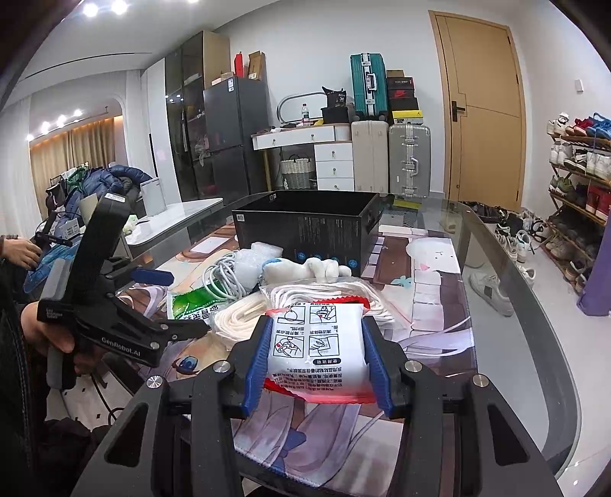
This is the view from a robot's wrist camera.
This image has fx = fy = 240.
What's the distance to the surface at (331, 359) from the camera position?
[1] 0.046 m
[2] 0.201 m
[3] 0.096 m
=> 3
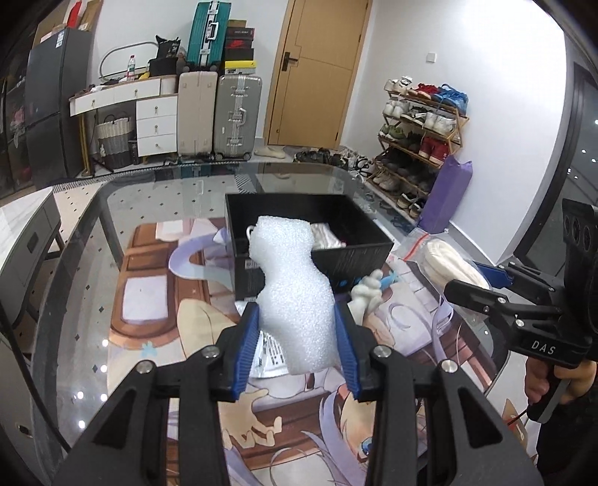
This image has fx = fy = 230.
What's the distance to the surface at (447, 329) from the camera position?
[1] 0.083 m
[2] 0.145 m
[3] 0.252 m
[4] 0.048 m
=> 3
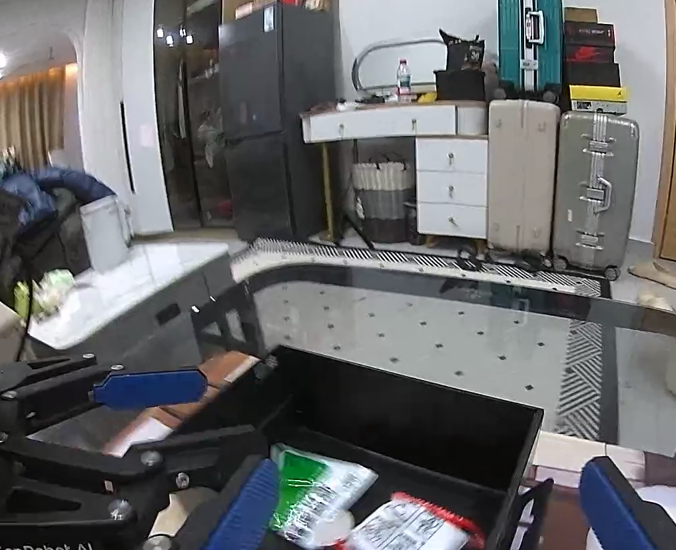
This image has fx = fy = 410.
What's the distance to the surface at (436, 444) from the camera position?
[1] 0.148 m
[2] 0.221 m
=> 2
